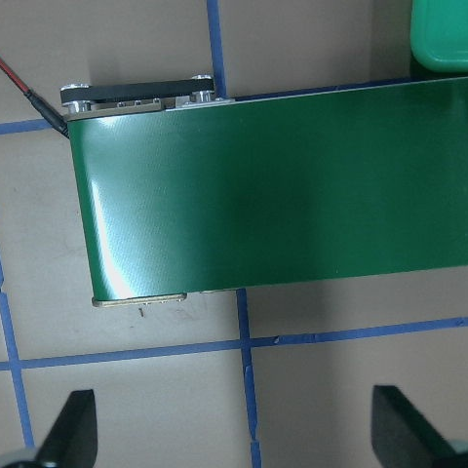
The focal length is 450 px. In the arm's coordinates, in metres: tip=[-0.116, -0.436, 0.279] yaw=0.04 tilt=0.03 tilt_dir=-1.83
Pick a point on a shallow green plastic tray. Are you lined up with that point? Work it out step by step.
Shallow green plastic tray: at (457, 34)
Where the gripper would land: (214, 268)
Offset right in the picture ~ 0.222 m
Offset up in the picture ~ 0.196 m
Picture right, in the arm's axes = (cos(yaw), sin(yaw)) = (cos(0.04), sin(0.04)) = (0.999, 0.040)
Picture up, in the arm's axes = (-sin(yaw), cos(yaw)) = (-0.040, 0.999)
Move = offset right * picture right + offset up * picture up = 0.222 * (0.999, 0.040) + 0.196 * (-0.040, 0.999) = (0.214, 0.205) m
New position = tip + move = (-0.116, -0.436) + (0.214, 0.205) = (0.098, -0.231) m
Length of the move = sqrt(0.214**2 + 0.205**2) = 0.296 m
Lined up (within 0.02 m)? 0.296 >= 0.02, so no
